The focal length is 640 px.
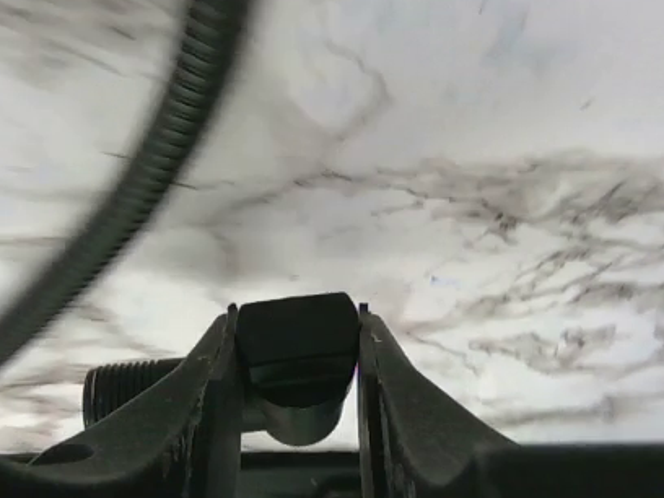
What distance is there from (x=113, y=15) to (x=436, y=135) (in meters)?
0.08

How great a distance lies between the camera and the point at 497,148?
0.576ft

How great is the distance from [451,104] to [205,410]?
0.340 feet

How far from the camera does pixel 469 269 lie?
0.22 meters

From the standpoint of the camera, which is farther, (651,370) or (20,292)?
(651,370)

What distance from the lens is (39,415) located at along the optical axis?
264mm

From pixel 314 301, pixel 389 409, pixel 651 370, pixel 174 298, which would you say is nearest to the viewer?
pixel 389 409

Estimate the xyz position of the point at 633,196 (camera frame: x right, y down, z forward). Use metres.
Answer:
(0.095, -0.017, 0.201)

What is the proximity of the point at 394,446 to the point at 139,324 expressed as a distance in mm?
163

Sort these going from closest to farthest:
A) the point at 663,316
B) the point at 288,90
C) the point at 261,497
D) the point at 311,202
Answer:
the point at 288,90, the point at 311,202, the point at 663,316, the point at 261,497

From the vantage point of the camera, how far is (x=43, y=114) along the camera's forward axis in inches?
5.70

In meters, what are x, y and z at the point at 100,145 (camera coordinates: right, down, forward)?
(-0.056, -0.025, 0.155)

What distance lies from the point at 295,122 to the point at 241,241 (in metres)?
0.05

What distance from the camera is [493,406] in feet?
1.07

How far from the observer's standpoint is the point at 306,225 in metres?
0.19

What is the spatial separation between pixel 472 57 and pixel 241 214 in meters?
0.08

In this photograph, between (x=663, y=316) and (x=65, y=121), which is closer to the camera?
(x=65, y=121)

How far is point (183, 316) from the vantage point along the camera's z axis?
0.721 feet

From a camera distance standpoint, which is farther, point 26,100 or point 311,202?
point 311,202

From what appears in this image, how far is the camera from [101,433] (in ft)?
0.26

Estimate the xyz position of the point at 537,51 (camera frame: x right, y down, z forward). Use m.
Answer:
(0.049, -0.047, 0.151)

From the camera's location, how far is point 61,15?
0.13m

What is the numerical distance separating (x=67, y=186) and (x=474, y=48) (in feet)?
0.35
